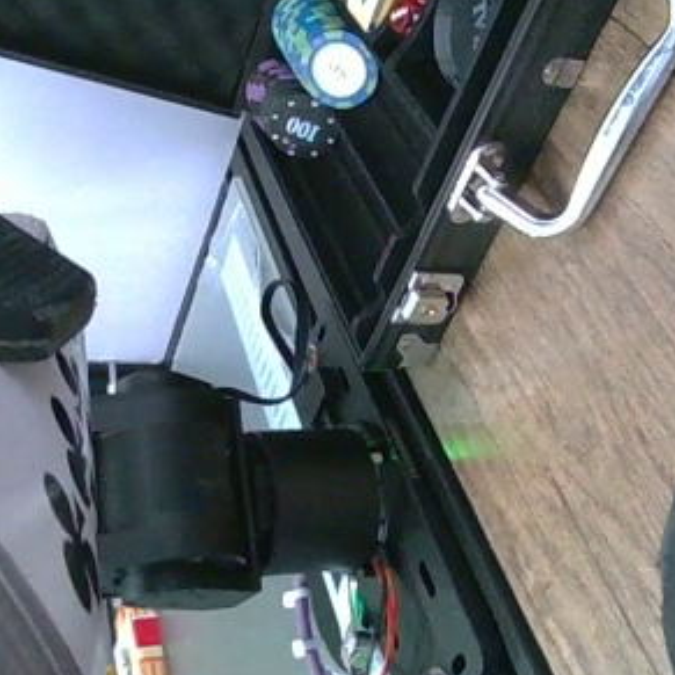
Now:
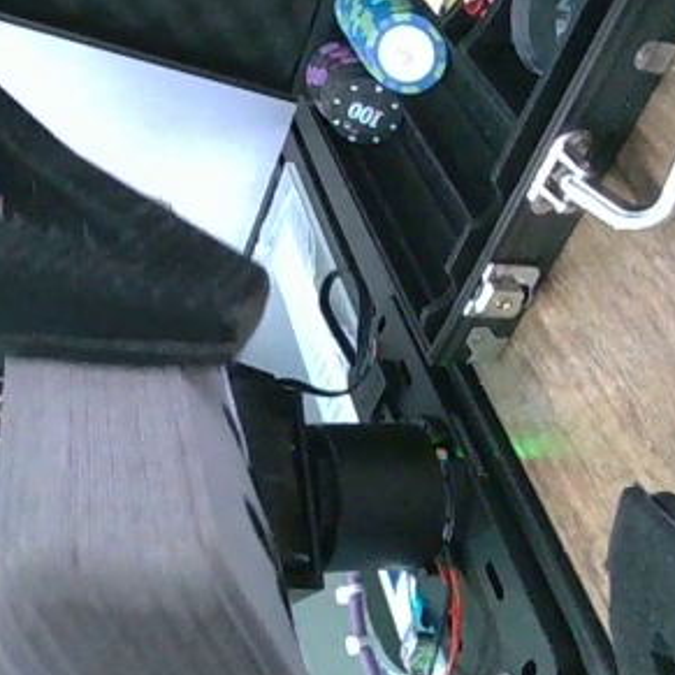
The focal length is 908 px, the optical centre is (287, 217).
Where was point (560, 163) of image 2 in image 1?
[476, 174]
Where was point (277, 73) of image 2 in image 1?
[219, 89]
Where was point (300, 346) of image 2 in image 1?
[248, 357]
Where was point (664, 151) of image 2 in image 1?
[573, 162]
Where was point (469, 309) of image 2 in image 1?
[397, 316]
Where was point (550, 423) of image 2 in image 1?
[477, 424]
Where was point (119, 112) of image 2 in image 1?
[66, 130]
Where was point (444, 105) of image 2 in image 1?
[376, 119]
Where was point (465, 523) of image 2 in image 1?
[398, 524]
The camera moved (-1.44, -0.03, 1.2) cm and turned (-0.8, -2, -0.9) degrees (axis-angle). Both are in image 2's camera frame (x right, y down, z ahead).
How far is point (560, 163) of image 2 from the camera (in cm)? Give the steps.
In image 1: (476, 174)
Lens distortion: small
Corrected for the turn = (476, 174) rotated by (0.8, 2, 0.9) degrees = (510, 164)
Shift in x = 510 - 560 = -50 px
Pixels from centre = 510 - 287 = 223 px
Depth = (focal length × move right - pixels from centre × move ahead) / shift = (908 × (-1.44) - 223 × 1.2) / (-50) = (-1307.52 - 267.6) / (-50) = -1575.12 / (-50) = 31.5 cm
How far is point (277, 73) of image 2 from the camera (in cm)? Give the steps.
In image 1: (219, 89)
Lens distortion: small
Corrected for the turn = (219, 89) rotated by (0.8, 2, 0.9) degrees = (253, 76)
Shift in x = 253 - 277 = -24 px
Pixels from centre = 253 - 287 = -34 px
Depth = (focal length × move right - pixels from centre × move ahead) / shift = (908 × (-1.44) - (-34) × 1.2) / (-24) = (-1307.52 - (-40.8)) / (-24) = -1266.72 / (-24) = 52.8 cm
